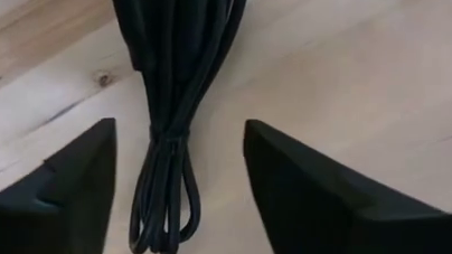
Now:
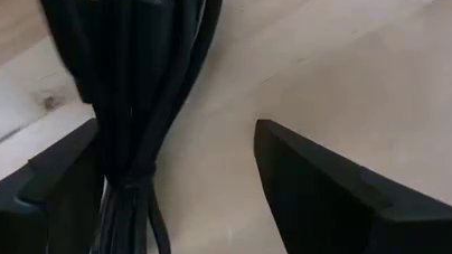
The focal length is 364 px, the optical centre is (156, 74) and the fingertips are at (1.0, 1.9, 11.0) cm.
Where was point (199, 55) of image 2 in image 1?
[229, 36]
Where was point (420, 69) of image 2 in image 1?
[399, 53]
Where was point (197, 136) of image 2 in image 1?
[225, 107]
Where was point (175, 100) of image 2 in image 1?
[208, 71]
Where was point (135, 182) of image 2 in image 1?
[174, 138]
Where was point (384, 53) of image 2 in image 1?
[372, 40]
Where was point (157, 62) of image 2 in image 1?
[195, 39]
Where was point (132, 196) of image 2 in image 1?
[171, 149]
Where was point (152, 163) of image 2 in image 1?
[187, 125]
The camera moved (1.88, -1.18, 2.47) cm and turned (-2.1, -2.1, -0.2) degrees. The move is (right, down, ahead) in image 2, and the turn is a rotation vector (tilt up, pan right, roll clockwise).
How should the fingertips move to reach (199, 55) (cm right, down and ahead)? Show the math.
In image 1: (229, 36)
Lens distortion: small
Without the rotation = (229, 36) rotated by (2.1, 2.1, 0.2) degrees = (244, 22)
Disparity in x = 244 - 199 = 45 px
Pixels from centre = 244 - 156 = 88 px
Depth = (focal length × move right - pixels from centre × move ahead) / disparity = (364 × 1.88 - 88 × 2.47) / 45 = (684.32 - 217.36) / 45 = 466.96 / 45 = 10.4 cm
Right of the camera = (x - centre x) × depth / focal length = (199 - 156) × 10.4 / 364 = 1.2 cm
Down from the camera = (y - centre y) × depth / focal length = (55 - 74) × 10.4 / 364 = -0.5 cm
From the fingertips = (right, down, depth) - fingertips = (1.2, -0.5, 10.4) - (1.0, 1.9, 11.0) = (0.2, -2.4, -0.6) cm
Is that point where the fingertips would close? no
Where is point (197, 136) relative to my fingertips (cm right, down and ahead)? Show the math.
In image 1: (225, 107)
Lens distortion: small
Without the rotation = (225, 107) rotated by (2.1, 2.1, 0.2) degrees = (239, 94)
Disparity in x = 239 - 197 = 42 px
Pixels from centre = 239 - 156 = 83 px
Depth = (focal length × move right - pixels from centre × move ahead) / disparity = (364 × 1.88 - 83 × 2.47) / 42 = (684.32 - 205.01) / 42 = 479.31 / 42 = 11.4 cm
Right of the camera = (x - centre x) × depth / focal length = (197 - 156) × 11.4 / 364 = 1.3 cm
Down from the camera = (y - centre y) × depth / focal length = (136 - 74) × 11.4 / 364 = 1.9 cm
From the fingertips = (right, down, depth) - fingertips = (1.3, 1.9, 11.4) - (1.0, 1.9, 11.0) = (0.3, 0.0, 0.4) cm
Is that point where the fingertips would close? yes
